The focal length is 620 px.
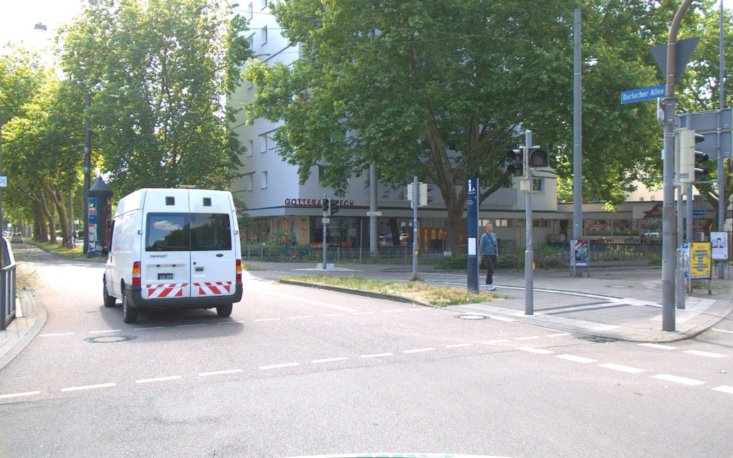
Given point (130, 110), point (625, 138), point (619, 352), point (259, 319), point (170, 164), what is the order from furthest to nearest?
point (170, 164), point (130, 110), point (625, 138), point (259, 319), point (619, 352)

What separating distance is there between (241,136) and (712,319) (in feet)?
154

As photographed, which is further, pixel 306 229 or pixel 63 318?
pixel 306 229

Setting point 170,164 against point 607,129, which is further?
point 170,164

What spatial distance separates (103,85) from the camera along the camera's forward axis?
45.0 metres

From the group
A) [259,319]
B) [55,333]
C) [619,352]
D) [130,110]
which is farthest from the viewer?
[130,110]

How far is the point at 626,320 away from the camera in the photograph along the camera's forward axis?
11.6 meters

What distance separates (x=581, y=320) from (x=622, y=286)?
6008mm

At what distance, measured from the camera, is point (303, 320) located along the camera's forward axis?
11759 mm

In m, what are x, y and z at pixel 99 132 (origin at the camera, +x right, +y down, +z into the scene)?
(-22.38, -7.27, 50.51)

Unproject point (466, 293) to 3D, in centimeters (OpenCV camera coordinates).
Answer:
(237, 164, 1551)

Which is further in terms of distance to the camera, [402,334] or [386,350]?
[402,334]

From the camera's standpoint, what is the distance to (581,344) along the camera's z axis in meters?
9.16

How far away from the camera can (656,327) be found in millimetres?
10537

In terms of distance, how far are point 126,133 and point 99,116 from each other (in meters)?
2.06

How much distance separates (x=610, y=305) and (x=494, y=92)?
15.2m

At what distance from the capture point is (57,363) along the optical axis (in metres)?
7.82

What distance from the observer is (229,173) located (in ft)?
186

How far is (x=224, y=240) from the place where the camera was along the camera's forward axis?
11.5 m

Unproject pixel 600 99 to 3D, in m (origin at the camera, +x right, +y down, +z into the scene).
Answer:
(9.33, -4.92, 25.21)

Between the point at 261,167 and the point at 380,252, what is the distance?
14866mm

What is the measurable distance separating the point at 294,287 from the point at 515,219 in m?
38.6

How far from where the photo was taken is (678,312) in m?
12.5
